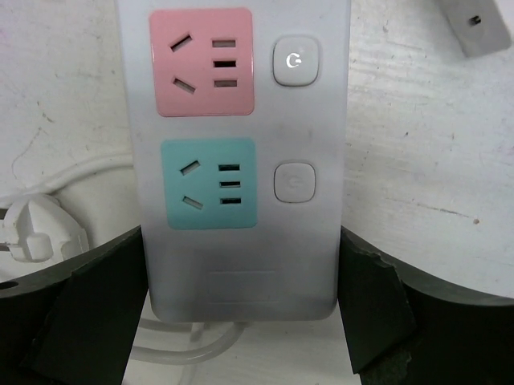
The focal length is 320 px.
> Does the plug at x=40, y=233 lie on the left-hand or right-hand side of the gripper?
left
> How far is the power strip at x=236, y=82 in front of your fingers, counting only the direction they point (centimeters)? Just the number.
2.0
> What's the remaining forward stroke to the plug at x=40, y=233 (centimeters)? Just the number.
0.7
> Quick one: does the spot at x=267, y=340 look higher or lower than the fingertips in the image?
lower
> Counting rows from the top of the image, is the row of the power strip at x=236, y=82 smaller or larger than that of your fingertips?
smaller
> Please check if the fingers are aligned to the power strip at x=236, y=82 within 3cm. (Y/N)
N
